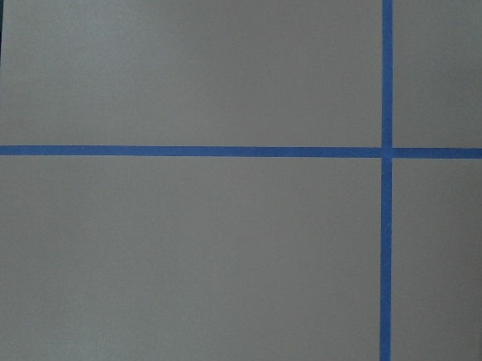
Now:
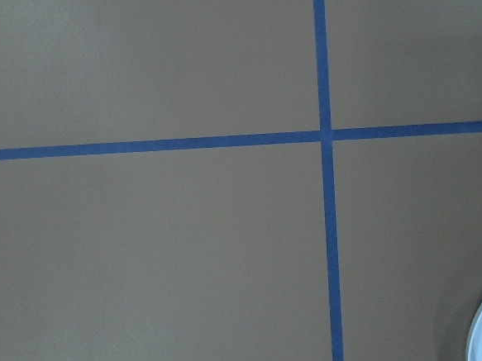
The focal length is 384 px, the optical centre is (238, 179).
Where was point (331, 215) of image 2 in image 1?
[388, 228]
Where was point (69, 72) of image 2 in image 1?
[149, 78]
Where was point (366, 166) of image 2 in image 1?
[423, 184]
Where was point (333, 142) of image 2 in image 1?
[393, 159]
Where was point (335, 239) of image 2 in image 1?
[389, 250]
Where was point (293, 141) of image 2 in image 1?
[355, 156]
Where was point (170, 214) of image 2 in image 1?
[234, 216]
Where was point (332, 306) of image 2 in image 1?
[383, 314]
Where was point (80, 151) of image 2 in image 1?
[154, 152]
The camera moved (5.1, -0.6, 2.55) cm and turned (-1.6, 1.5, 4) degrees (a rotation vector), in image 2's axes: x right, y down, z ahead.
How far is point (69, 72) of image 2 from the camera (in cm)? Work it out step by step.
In image 1: (149, 78)
Lens distortion: small
Corrected for the turn = (149, 78) rotated by (1.6, -1.5, -4) degrees = (130, 73)
Parallax in x = 130 - 69 = 61 px
Pixels from centre = 130 - 238 = -108 px
Depth = (focal length * move right - pixels from centre * move ahead) / parallax = (384 * 5.1 - (-108) * 2.55) / 61 = (1958.4 - (-275.4)) / 61 = 2233.8 / 61 = 36.6 cm
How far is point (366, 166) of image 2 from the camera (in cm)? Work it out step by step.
In image 1: (423, 184)
Lens distortion: small
Corrected for the turn = (423, 184) rotated by (1.6, -1.5, -4) degrees = (410, 161)
Parallax in x = 410 - 366 = 44 px
Pixels from centre = 410 - 238 = 172 px
Depth = (focal length * move right - pixels from centre * move ahead) / parallax = (384 * 5.1 - 172 * 2.55) / 44 = (1958.4 - 438.6) / 44 = 1519.8 / 44 = 34.5 cm
